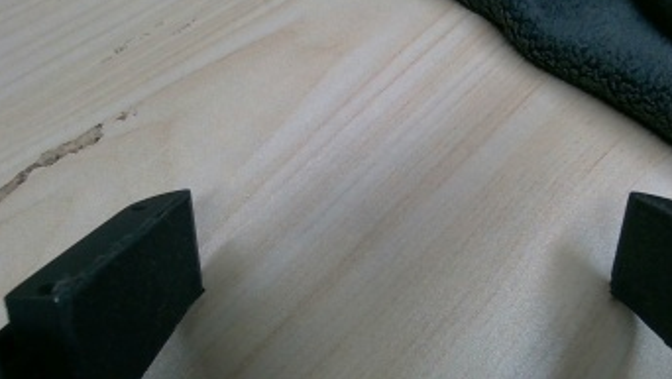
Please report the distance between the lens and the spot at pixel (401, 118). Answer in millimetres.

approx. 115 mm

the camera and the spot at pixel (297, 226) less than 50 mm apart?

no

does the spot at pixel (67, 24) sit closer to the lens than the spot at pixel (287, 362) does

no

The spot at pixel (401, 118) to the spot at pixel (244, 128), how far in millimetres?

approx. 43 mm

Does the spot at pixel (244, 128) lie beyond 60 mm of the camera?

yes

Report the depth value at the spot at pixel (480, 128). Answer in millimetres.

approx. 112 mm

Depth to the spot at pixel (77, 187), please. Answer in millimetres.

approx. 113 mm

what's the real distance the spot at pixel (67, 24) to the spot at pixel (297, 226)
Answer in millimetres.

approx. 103 mm

